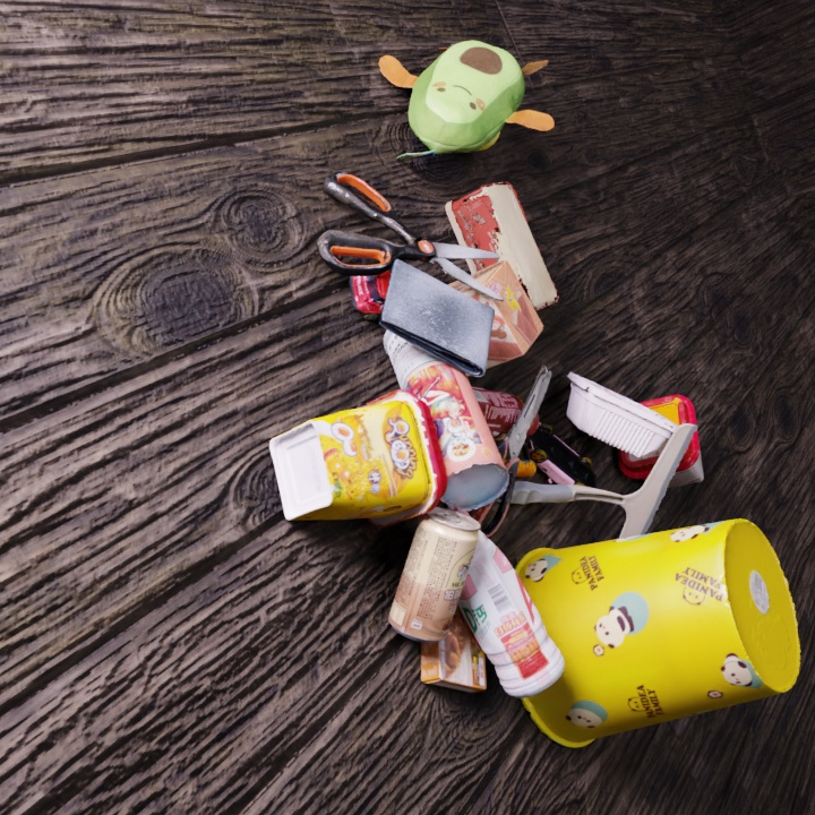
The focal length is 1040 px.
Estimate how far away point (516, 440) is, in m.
1.139
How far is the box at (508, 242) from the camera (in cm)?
130.9
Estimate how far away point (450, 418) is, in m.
0.997
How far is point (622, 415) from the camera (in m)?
1.314
